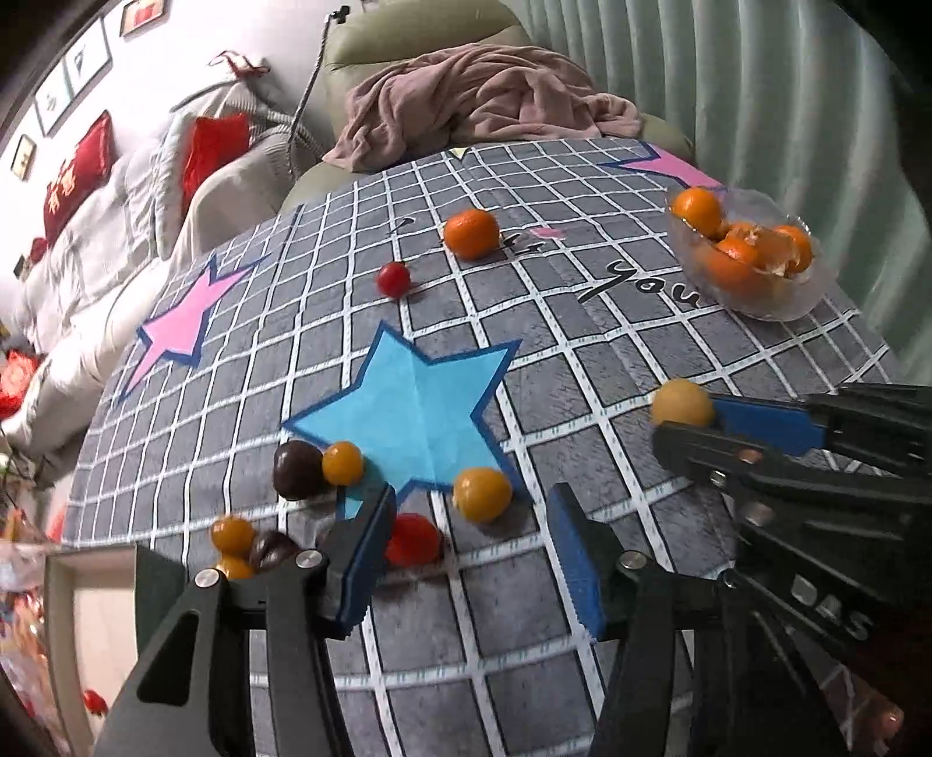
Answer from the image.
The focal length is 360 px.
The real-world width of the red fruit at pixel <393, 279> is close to 2 centimeters.
